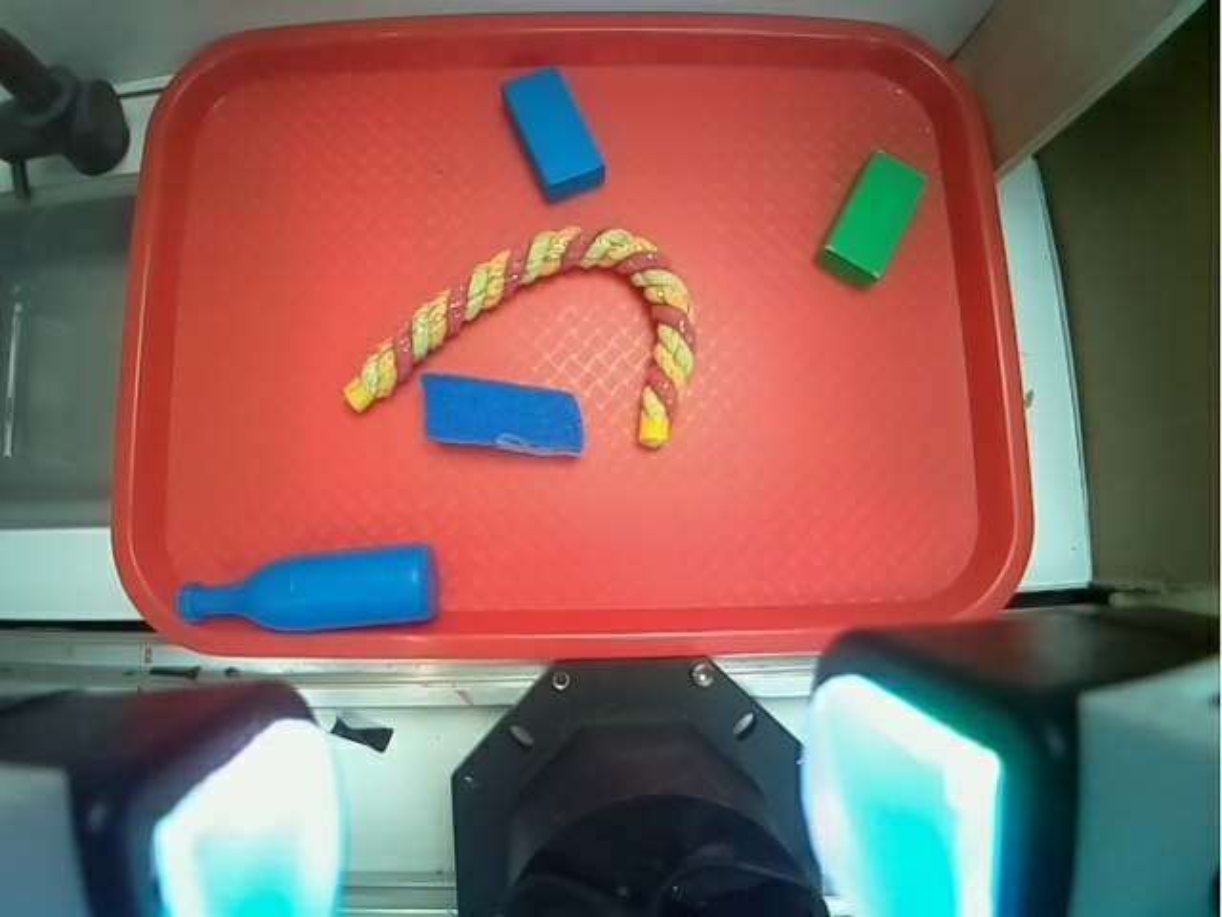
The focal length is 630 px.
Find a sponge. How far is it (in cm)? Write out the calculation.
Location: (501, 413)
Edges: (425, 406), (582, 425)
Size in pixels = sqrt((582 - 425)^2 + (425 - 406)^2) = 158 px
Real size ≈ 6.7 cm
Distance = focal length * real size / size in pixels = 630 * 6.7 / 158 = 26.7 cm
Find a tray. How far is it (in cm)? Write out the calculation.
Location: (917, 554)
Edges: (125, 346), (1013, 328)
Size in pixels = sqrt((1013 - 125)^2 + (346 - 328)^2) = 888 px
Real size ≈ 40.9 cm
Distance = focal length * real size / size in pixels = 630 * 40.9 / 888 = 29.0 cm
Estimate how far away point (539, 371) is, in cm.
28.7
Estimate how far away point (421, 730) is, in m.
0.278
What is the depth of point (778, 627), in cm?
26.9
